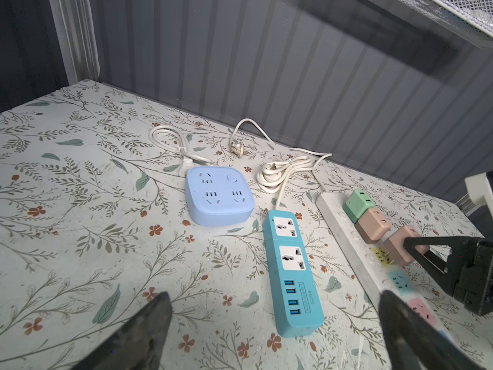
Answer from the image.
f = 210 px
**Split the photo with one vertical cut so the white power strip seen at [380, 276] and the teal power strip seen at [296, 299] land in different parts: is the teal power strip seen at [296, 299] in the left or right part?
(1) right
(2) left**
(2)

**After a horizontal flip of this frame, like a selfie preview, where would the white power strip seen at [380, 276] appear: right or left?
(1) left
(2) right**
(1)

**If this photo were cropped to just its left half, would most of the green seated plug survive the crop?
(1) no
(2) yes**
(1)

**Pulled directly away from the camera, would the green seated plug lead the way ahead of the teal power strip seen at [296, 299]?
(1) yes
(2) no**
(1)

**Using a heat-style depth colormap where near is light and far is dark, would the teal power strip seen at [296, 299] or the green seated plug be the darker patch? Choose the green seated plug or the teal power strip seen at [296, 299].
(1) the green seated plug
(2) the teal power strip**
(1)

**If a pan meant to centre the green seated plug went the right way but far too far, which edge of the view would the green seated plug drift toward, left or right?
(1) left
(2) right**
(1)

